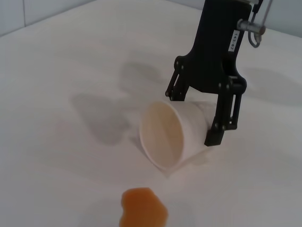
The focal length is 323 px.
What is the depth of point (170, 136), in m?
0.358
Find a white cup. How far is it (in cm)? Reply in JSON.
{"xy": [170, 136], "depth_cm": 35.8}
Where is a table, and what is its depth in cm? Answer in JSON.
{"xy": [64, 152], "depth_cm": 34.9}
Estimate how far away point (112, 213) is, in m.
0.297
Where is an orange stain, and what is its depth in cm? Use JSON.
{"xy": [142, 210], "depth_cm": 30.5}
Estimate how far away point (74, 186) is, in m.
0.315
